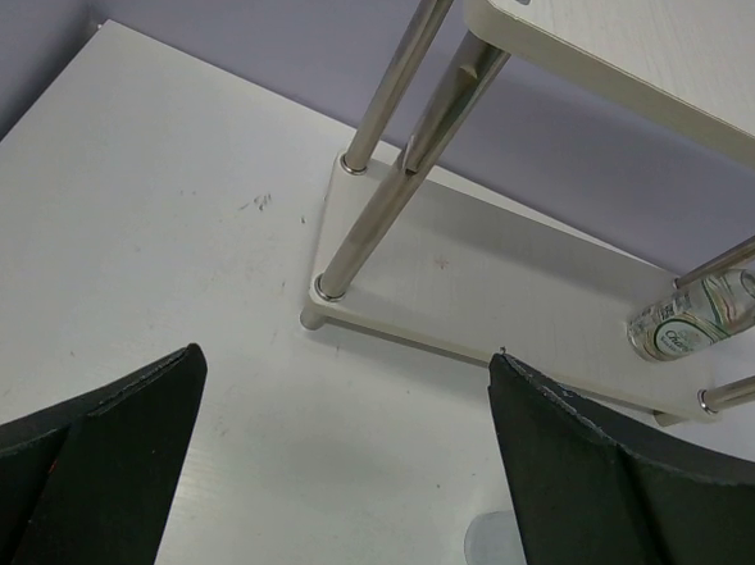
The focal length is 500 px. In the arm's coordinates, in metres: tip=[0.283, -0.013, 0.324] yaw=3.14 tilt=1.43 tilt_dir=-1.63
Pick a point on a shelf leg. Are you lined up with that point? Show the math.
Shelf leg: pixel (476, 63)
Spot straight below the gripper: (212, 510)
Error right in the image ≈ 0.061 m
Error up in the image ≈ 0.170 m
Image right, in the arm's axes = (cos(yaw), sin(yaw)) = (cos(3.14), sin(3.14)) = (-1.000, 0.002)
Image up, in the arm's axes = (-sin(yaw), cos(yaw)) = (-0.002, -1.000)
Move = error right × image right + error up × image up = 0.061 × (-1.000, 0.002) + 0.170 × (-0.002, -1.000) = (-0.061, -0.170) m
Target = tip + move = (0.283, -0.013) + (-0.061, -0.170) = (0.222, -0.183) m
Distance to move = √((-0.061)² + (-0.170)²) = 0.181 m
Lined up (within 0.02 m)? 0.181 ≥ 0.02, so no
